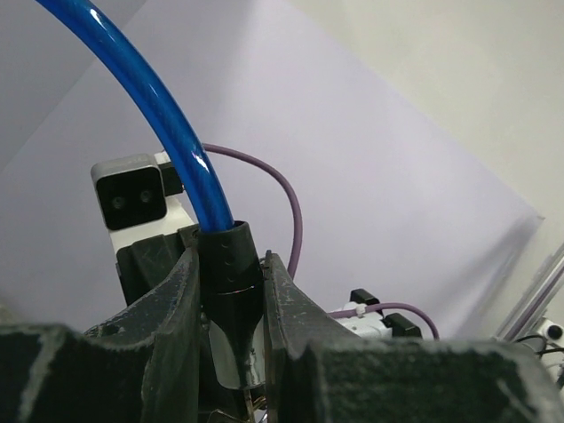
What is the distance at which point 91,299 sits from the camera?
2.485ft

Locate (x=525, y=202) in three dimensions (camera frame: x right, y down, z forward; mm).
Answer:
(474, -18, 779)

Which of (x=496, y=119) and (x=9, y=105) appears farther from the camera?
(x=496, y=119)

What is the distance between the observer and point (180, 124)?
0.130 meters

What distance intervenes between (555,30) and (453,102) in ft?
0.823

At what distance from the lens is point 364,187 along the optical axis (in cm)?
78.1

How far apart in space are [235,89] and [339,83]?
21.5 cm

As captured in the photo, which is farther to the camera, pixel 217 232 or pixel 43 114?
pixel 43 114

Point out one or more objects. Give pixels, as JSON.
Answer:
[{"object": "blue cable", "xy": [145, 87]}]

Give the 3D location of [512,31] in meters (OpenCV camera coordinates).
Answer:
(0.465, -0.365, 0.808)

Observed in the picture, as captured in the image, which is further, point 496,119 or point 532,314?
point 496,119

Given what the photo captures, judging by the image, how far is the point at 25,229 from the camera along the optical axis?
0.767 m

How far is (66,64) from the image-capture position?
2.431 feet

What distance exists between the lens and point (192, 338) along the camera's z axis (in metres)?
0.100

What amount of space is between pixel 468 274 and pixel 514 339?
157mm

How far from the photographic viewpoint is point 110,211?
0.793 feet

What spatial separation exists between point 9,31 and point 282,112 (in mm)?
496

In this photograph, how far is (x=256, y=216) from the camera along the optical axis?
780mm
